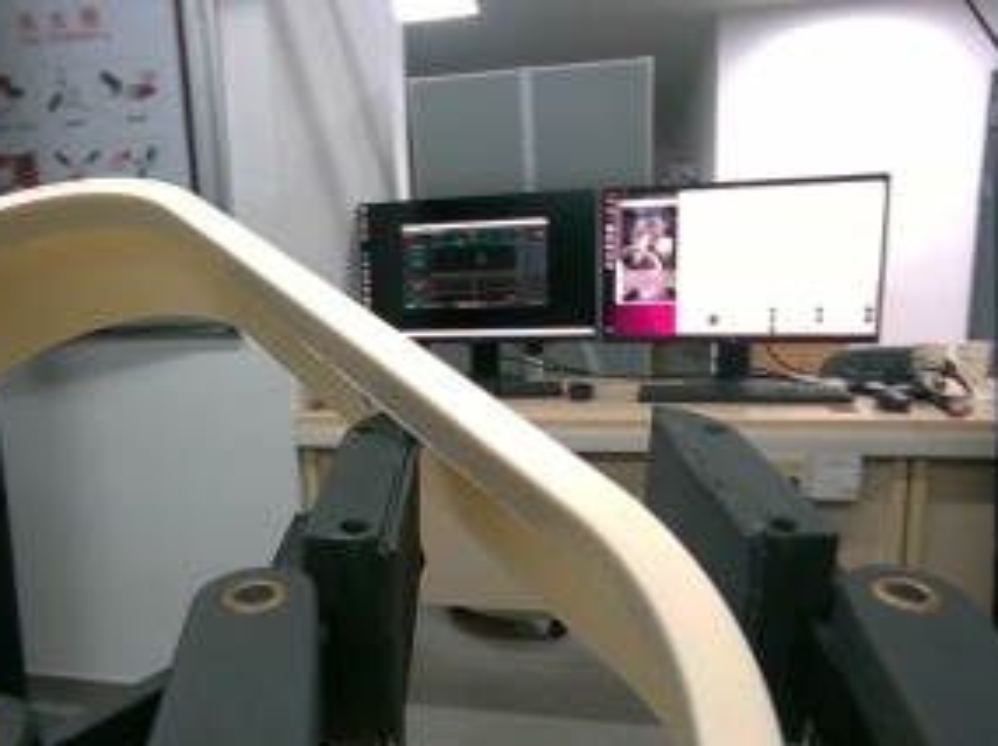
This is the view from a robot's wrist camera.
The distance between the lens and the monitor near column 744, row 260 is 1.66m.
Measured across, the monitor near column 744, row 260 comes to 0.34m.
The estimated length of the monitor near column 744, row 260 is 0.58m.
